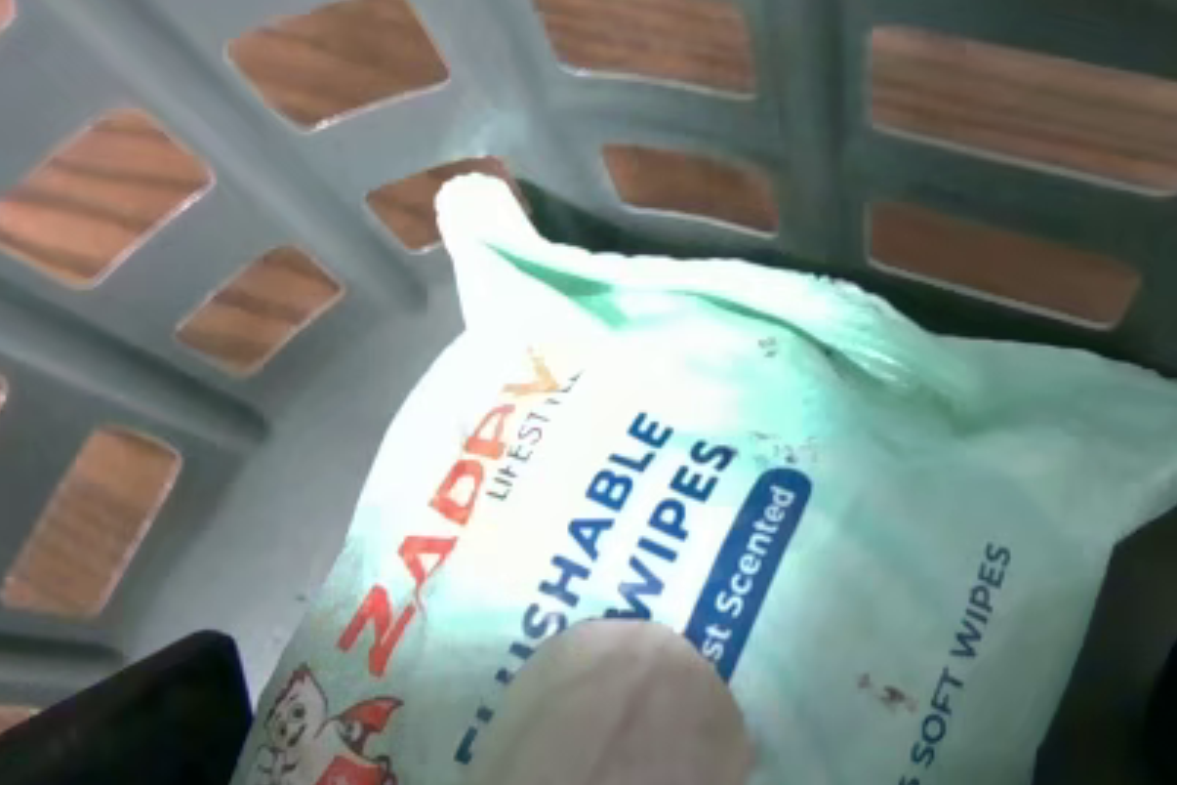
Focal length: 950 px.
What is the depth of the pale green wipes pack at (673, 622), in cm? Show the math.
Physical size ~ 6.3 cm
Edges: (352, 528), (1043, 730)
Apparent size = sqrt((1043 - 352)**2 + (730 - 528)**2) = 720 px
Distance from the camera = focal length * physical size / apparent size = 950 * 6.3 / 720 = 8.3 cm
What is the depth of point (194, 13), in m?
0.085
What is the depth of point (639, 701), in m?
0.074
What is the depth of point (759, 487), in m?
0.079
